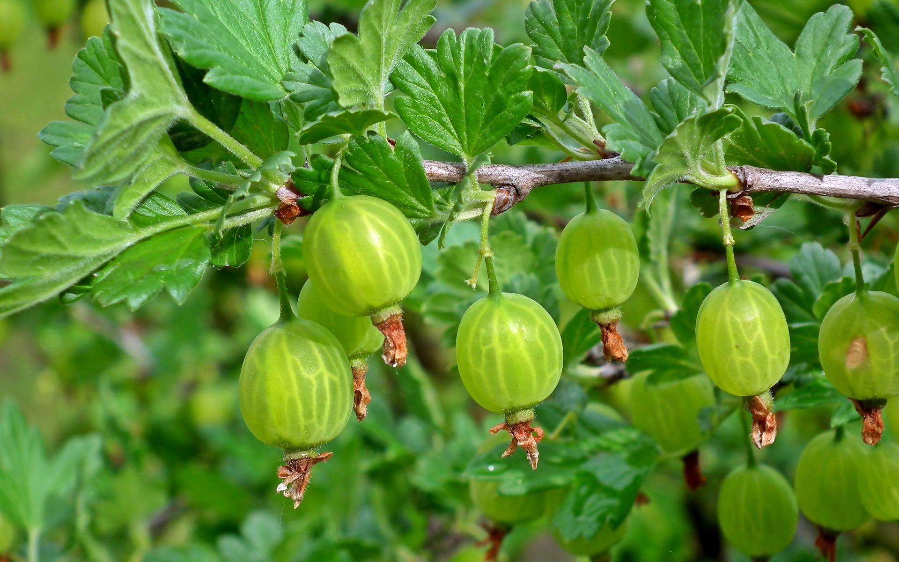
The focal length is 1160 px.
### How far is the unripe gooseberry at (296, 395) from me, looking through this camera (centimetres)? Round it.
17

### What's the minimum gripper opening that fits around the green leaf at (465, 92) (centimetres)? Round it.
2

### Determine whether the unripe gooseberry at (296, 395) is narrower than 3 cm. Return a boolean.
True

